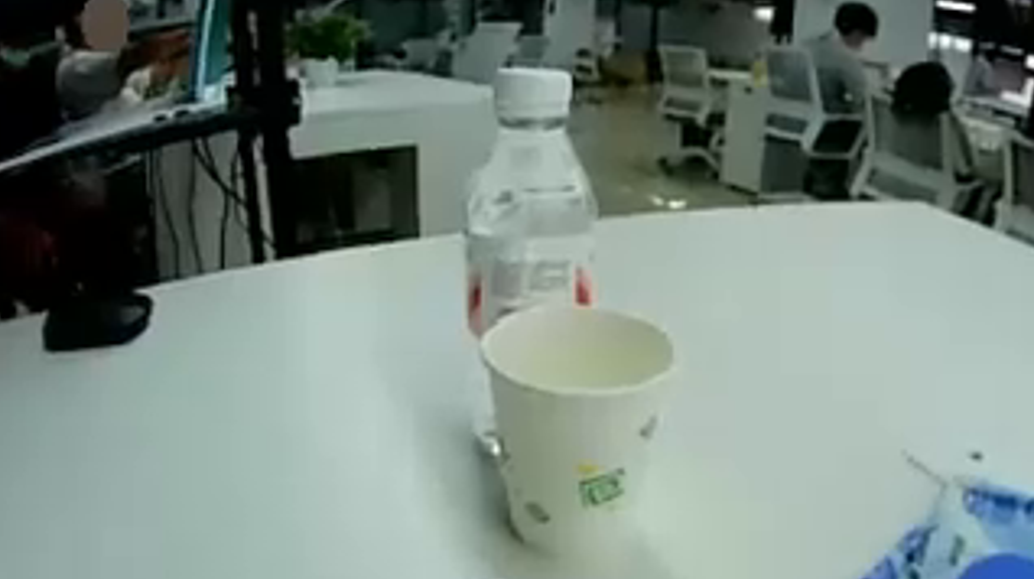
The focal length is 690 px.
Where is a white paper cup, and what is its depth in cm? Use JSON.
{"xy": [596, 359], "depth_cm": 28.2}
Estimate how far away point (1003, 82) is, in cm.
317.2
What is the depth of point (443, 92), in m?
2.047
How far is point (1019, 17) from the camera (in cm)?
302.4
